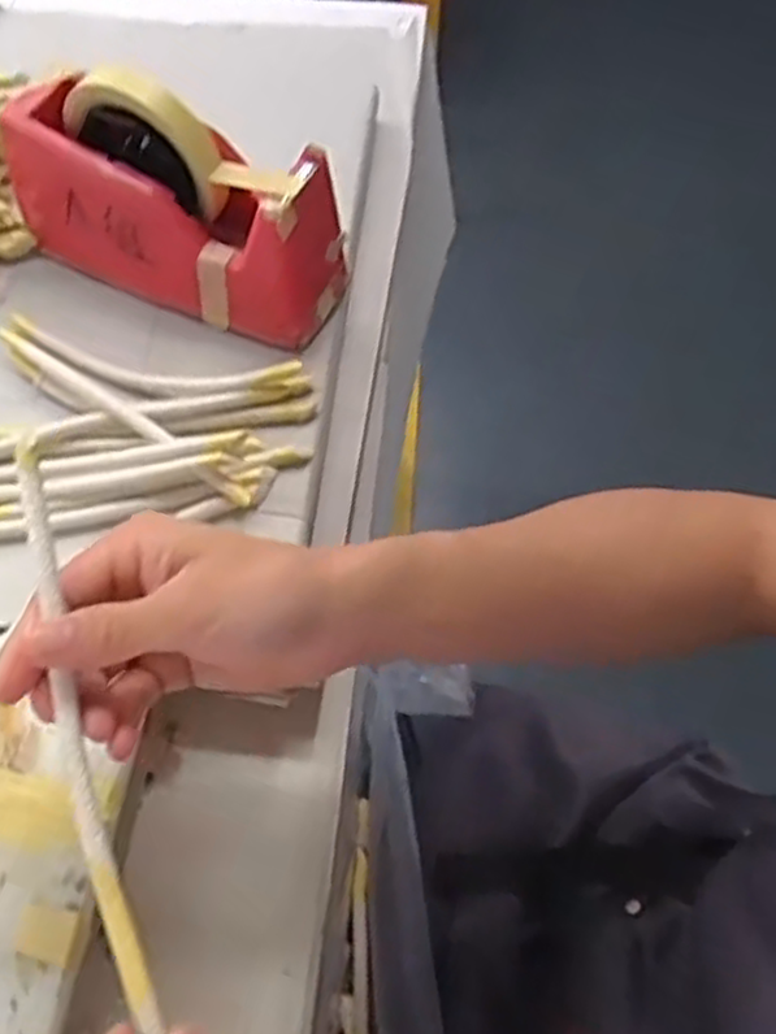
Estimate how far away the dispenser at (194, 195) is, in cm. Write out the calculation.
Endpoints: (0, 130), (347, 270)
Real size ≈ 21.6 cm
Size in pixels = √((347 - 0)² + (270 - 130)²) = 374 px
Focal length ≈ 900 px
Distance = focal length · real size / size in pixels = 900 · 21.6 / 374 = 52.0 cm
